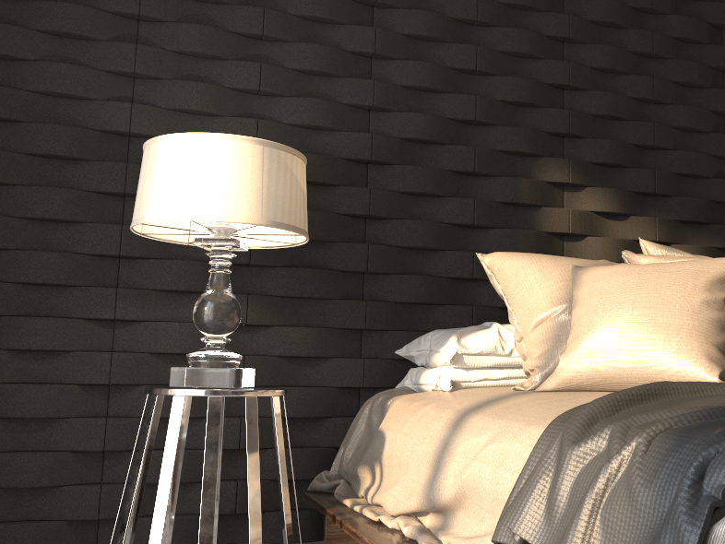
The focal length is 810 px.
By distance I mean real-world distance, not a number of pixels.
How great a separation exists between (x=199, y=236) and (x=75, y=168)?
1.69 feet

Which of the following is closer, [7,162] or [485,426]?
[485,426]

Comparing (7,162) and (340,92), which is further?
(340,92)

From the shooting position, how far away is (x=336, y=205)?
286 cm

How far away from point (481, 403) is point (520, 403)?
0.52ft

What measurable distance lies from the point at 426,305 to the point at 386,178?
48 centimetres

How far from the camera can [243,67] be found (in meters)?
2.81

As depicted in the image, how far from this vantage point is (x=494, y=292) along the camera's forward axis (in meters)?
2.98

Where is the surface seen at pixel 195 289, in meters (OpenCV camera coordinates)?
(-0.53, 0.06, 2.69)

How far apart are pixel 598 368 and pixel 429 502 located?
1.72 ft

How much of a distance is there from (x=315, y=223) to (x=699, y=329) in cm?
137

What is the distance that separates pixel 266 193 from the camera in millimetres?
2090

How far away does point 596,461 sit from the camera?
1.28 metres

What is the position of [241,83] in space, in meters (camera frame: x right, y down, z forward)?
(-0.41, -0.64, 2.80)

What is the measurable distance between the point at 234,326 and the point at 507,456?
0.89 metres

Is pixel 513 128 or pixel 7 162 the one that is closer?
pixel 7 162

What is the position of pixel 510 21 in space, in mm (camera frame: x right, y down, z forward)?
(582, -987, 3131)

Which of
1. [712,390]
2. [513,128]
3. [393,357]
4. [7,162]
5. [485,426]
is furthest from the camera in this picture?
[513,128]

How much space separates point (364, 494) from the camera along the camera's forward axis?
7.77ft

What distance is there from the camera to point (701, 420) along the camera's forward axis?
1.19m

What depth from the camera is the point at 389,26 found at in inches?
118

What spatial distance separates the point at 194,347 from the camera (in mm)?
2669

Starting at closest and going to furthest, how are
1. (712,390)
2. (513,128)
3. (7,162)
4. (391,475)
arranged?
(712,390) → (391,475) → (7,162) → (513,128)
